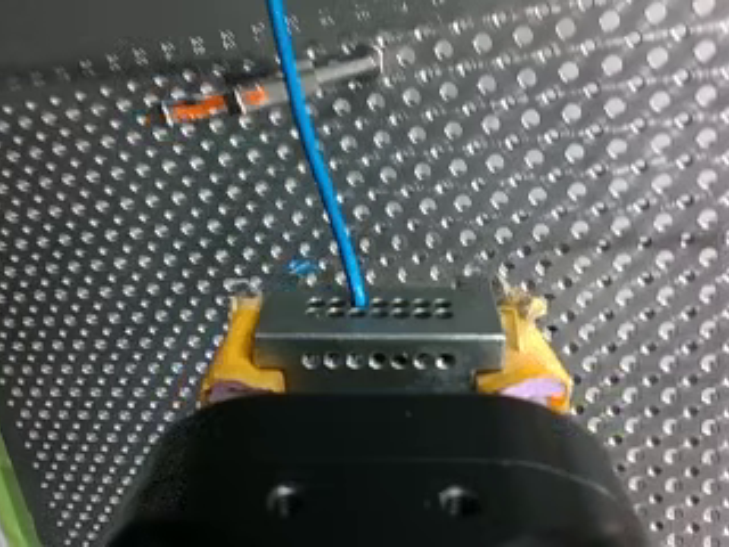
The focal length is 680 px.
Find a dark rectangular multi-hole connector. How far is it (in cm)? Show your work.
Pixel: (413, 343)
Opposite edges: (255, 347), (503, 334)
Size in the image = √((503 − 255)² + (347 − 334)²) = 248 px
Real size ≈ 4.3 cm
Depth = focal length × real size / size in the image = 680 × 4.3 / 248 = 11.8 cm
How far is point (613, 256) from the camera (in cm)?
36.0
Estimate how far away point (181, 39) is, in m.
0.391
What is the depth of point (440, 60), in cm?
35.0
